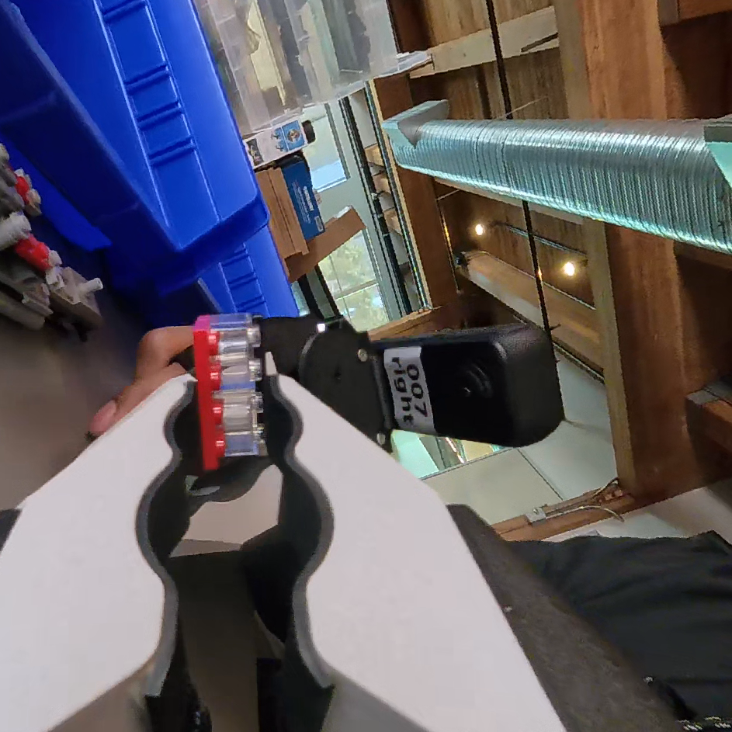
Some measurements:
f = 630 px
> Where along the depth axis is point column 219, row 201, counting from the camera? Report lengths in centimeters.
About 34.7 centimeters
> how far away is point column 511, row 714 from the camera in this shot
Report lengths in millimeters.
About 66 millimeters
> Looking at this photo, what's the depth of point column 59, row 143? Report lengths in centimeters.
About 22.1 centimeters
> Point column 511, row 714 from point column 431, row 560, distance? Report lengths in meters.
About 0.024 meters
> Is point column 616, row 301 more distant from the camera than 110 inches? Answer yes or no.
Yes
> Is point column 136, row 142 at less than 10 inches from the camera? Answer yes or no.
No
